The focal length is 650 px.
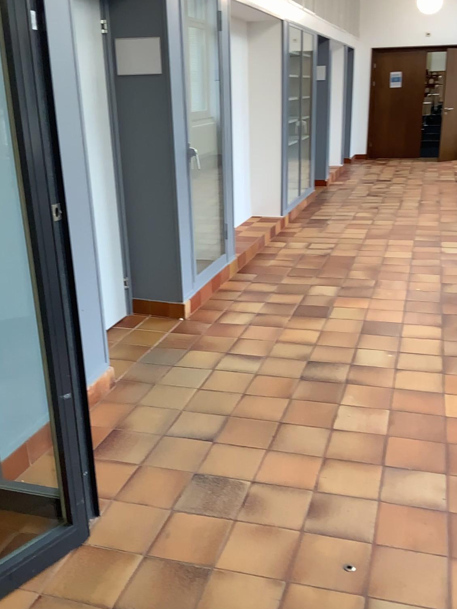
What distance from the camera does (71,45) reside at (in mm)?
2962

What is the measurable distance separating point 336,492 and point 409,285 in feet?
9.02

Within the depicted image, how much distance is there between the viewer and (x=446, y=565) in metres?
2.10

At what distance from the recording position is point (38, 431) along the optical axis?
2.83 meters

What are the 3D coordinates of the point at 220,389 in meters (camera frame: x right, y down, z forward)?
(-0.04, 0.45, 3.42)

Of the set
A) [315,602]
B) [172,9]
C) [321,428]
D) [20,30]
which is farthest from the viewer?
[172,9]

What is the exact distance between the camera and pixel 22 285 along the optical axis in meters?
2.67

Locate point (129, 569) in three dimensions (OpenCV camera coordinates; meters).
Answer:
(-0.33, 0.88, 2.13)

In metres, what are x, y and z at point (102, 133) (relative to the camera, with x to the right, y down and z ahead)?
(-0.81, -1.10, 4.17)

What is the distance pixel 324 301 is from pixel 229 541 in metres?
2.67

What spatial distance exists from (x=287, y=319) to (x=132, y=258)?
45.3 inches

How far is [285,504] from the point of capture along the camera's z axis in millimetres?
2447

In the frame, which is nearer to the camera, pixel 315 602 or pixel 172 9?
pixel 315 602

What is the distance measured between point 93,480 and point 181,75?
2.67 metres

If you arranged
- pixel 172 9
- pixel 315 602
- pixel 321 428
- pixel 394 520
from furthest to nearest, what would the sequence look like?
pixel 172 9
pixel 321 428
pixel 394 520
pixel 315 602

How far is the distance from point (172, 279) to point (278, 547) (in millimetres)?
2509

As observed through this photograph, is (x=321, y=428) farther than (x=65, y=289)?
Yes

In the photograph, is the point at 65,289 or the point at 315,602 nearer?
the point at 315,602

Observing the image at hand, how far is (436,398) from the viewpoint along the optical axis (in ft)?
10.6

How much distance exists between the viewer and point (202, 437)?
2.94m

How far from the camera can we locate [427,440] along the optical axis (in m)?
2.85

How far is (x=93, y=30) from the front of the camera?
401 centimetres

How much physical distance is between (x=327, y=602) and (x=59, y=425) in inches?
40.0
